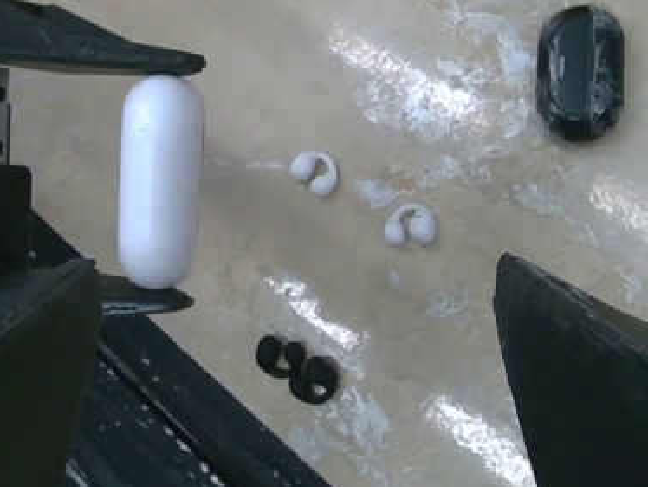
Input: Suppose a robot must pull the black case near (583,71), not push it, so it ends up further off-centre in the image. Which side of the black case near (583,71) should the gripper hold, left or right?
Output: right
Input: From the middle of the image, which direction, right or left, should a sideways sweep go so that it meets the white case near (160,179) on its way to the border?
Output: left
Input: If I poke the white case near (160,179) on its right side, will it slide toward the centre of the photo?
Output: no
